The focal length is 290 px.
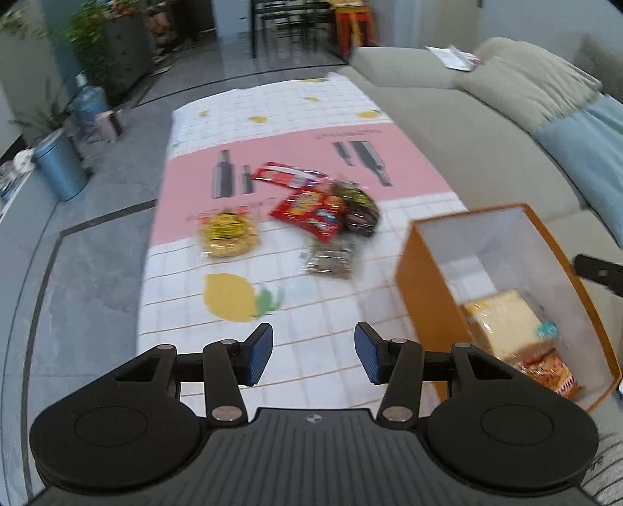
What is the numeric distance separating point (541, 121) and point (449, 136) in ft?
1.147

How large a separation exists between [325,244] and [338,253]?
2.6cm

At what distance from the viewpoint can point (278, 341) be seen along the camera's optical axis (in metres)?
0.350

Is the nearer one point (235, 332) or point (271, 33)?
point (235, 332)

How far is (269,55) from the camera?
8.399 ft

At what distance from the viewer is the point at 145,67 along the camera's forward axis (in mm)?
2411

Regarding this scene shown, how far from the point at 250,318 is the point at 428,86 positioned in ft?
3.384

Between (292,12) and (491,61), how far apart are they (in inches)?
129.71

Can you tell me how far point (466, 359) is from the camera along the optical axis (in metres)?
0.081

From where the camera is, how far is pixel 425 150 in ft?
1.942

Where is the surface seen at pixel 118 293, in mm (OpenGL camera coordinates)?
(-681, -110, -852)

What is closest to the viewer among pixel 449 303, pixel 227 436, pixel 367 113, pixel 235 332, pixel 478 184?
pixel 227 436

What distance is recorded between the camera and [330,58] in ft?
7.837

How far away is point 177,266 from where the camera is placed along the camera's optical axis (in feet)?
1.392

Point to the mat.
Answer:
[234,335]

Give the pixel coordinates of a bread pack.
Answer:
(502, 323)

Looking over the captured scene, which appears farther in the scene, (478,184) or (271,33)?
(271,33)

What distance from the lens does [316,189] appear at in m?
0.490

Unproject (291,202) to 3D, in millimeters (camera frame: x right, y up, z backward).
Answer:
(-35, 98, -470)
